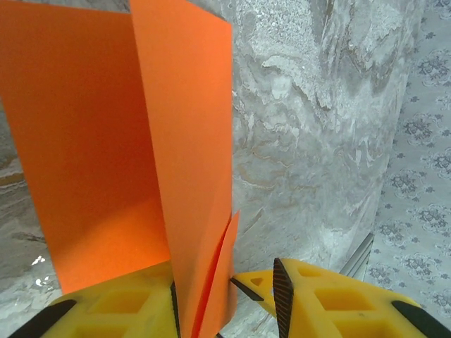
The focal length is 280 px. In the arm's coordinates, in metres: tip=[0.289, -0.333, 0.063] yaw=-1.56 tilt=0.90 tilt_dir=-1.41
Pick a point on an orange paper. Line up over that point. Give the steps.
Orange paper: pixel (118, 98)
Going straight down, the gripper lands at: (148, 227)
Error right in the picture: about -0.007 m
Error up in the picture: about 0.056 m
Picture right, in the arm's axes = (cos(yaw), sin(yaw)) = (cos(-1.56), sin(-1.56)) = (0.011, -1.000)
Picture up, in the arm's axes = (-sin(yaw), cos(yaw)) = (1.000, 0.011)
Move = error right * picture right + error up * picture up = -0.007 * (0.011, -1.000) + 0.056 * (1.000, 0.011) = (0.056, 0.008) m
New position = tip + move = (0.289, -0.333) + (0.056, 0.008) = (0.345, -0.325) m
Length of the move = sqrt(0.056^2 + 0.008^2) = 0.057 m
Lined up already (within 0.02 m)? 0.057 >= 0.02, so no
